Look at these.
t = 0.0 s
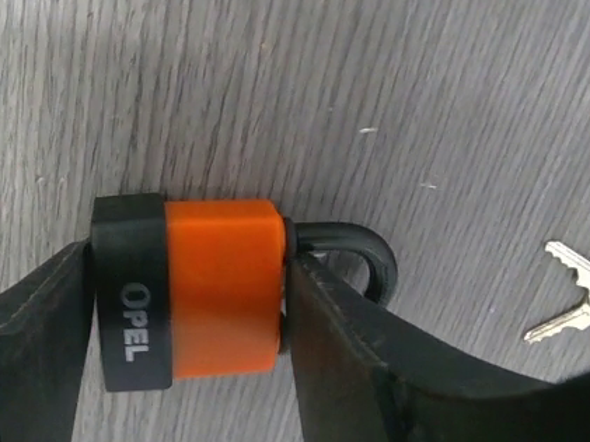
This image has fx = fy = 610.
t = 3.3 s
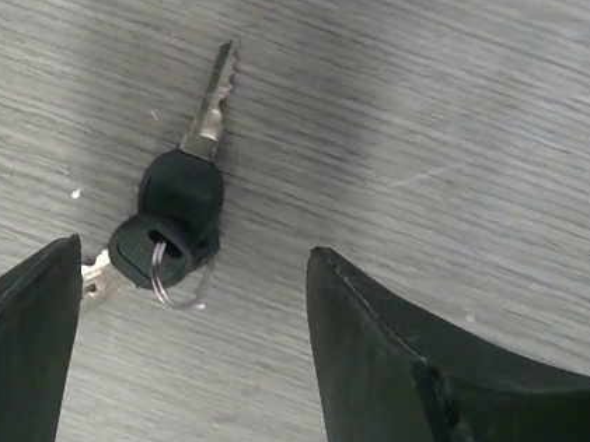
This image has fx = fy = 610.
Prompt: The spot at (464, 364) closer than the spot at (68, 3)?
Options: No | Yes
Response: Yes

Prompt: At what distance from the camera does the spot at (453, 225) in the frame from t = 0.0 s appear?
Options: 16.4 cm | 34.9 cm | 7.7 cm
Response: 16.4 cm

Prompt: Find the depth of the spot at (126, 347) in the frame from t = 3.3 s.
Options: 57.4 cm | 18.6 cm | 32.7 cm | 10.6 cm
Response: 18.6 cm

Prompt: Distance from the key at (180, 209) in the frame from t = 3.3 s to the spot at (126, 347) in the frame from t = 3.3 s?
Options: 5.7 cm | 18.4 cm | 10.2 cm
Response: 5.7 cm

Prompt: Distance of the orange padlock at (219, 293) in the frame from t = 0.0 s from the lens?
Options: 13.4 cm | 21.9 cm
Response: 13.4 cm

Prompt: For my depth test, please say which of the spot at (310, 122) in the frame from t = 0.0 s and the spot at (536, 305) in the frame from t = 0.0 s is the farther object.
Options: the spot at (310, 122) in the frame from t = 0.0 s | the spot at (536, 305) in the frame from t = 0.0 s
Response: the spot at (536, 305) in the frame from t = 0.0 s

